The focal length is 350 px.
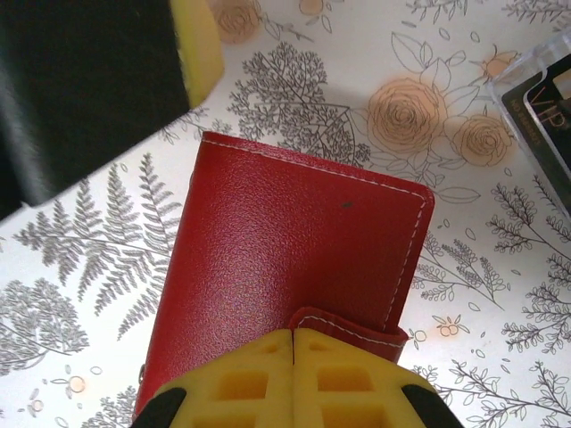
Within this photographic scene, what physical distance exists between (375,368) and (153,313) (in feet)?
0.494

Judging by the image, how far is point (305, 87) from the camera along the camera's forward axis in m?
0.185

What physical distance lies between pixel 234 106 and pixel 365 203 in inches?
4.43

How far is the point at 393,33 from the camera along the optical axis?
0.597 feet

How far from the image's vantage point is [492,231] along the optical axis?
176 mm

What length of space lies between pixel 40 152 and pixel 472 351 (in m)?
0.196

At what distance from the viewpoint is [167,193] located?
189 millimetres

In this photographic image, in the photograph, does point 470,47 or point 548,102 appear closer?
point 548,102

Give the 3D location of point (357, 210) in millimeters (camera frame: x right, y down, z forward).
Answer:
(21, -1, 104)

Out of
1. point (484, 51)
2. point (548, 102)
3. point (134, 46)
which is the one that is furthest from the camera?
point (484, 51)

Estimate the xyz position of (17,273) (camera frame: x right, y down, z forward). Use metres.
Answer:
(-0.153, 0.034, 0.194)

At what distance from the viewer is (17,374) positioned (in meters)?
0.193

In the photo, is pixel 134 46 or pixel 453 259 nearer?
pixel 134 46

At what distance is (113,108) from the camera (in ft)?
0.223

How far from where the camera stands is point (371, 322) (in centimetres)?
10.3

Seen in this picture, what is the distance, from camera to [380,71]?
182mm

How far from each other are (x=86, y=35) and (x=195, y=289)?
0.250 ft
